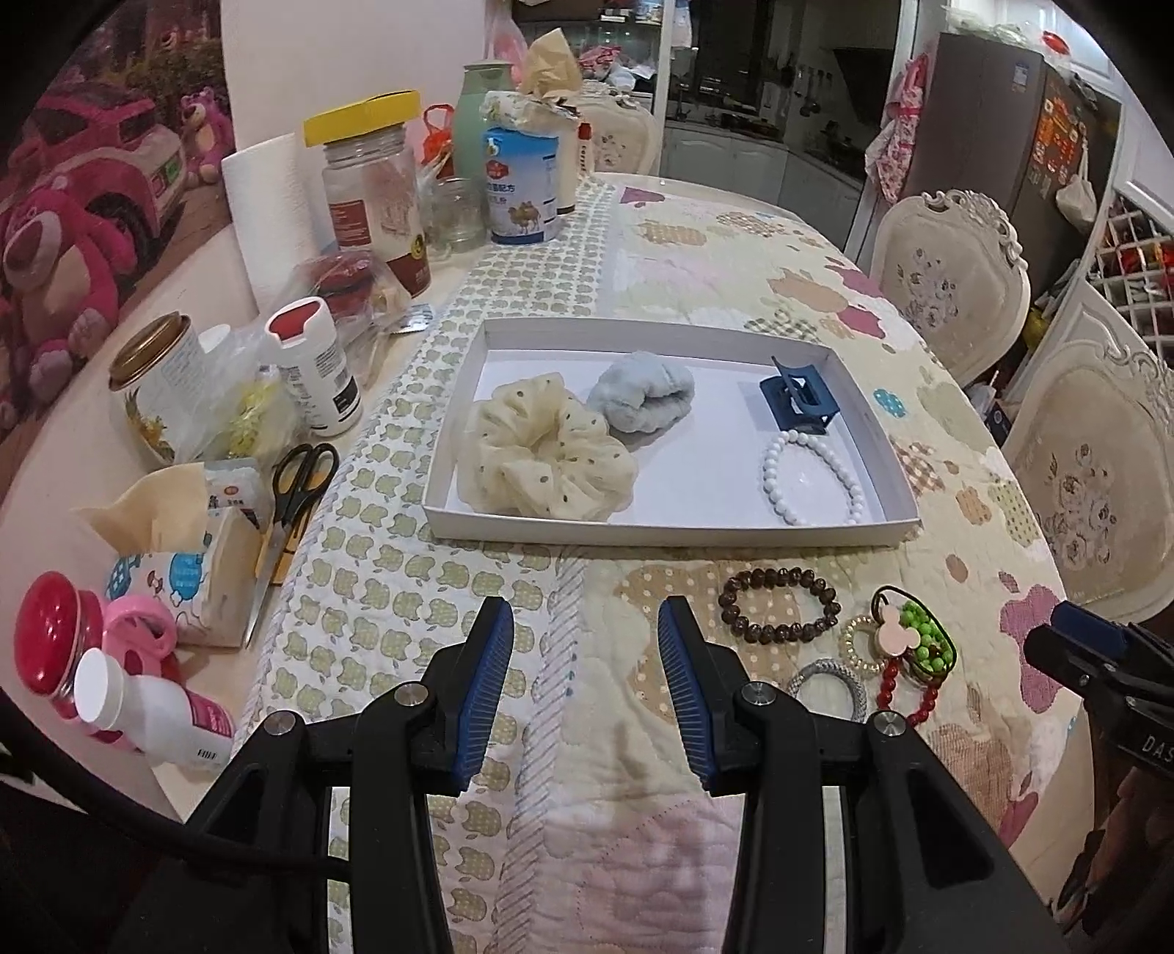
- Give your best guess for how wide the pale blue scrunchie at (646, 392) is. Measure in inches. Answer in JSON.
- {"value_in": 2.5}
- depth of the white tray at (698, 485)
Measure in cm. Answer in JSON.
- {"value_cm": 30.6}
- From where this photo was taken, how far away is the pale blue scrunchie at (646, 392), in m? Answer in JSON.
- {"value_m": 0.299}
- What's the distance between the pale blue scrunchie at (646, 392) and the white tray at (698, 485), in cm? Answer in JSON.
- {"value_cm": 7.4}
